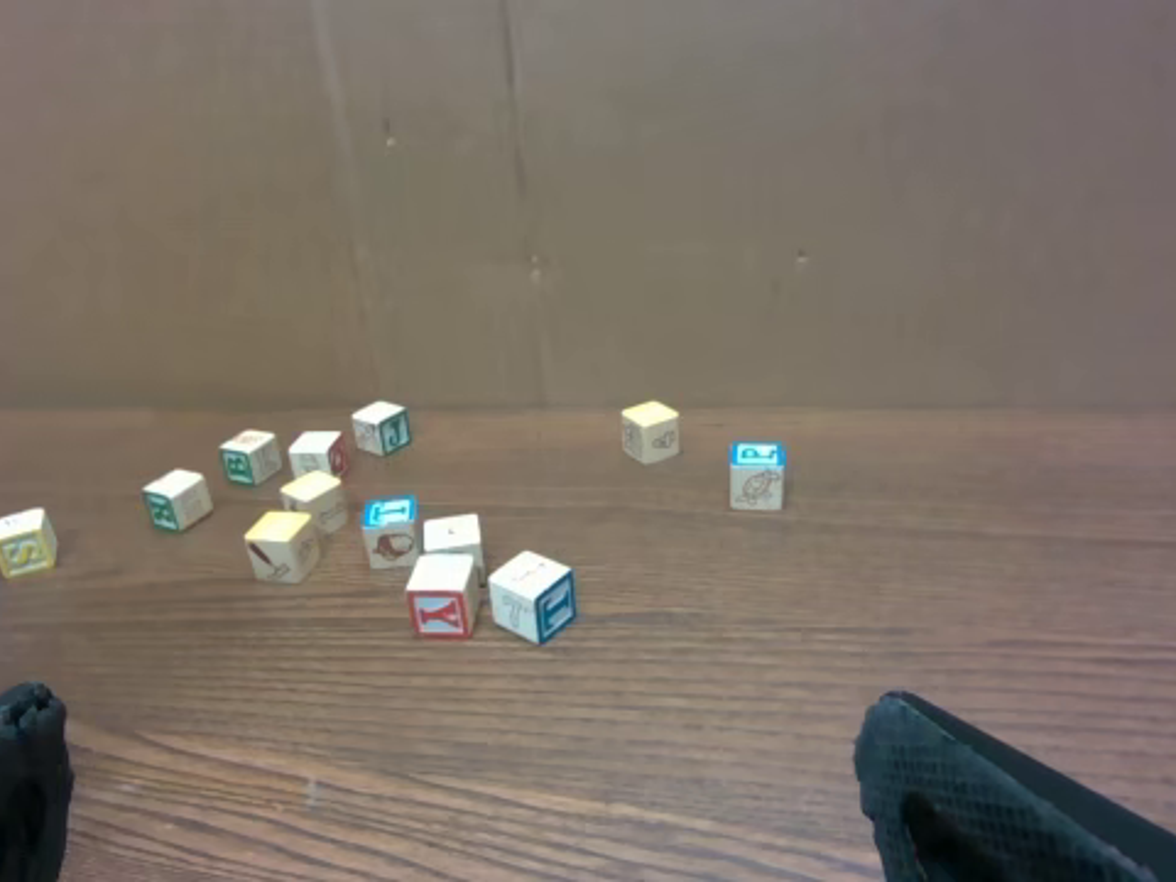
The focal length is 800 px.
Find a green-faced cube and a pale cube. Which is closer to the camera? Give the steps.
Green-faced cube: at (380, 425), depth ≈ 59.5 cm
Pale cube: at (532, 579), depth ≈ 39.0 cm
Compare the depths: 39.0 < 59.5
Answer: pale cube
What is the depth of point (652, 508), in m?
0.493
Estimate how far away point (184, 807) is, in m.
0.326
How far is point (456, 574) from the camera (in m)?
0.401
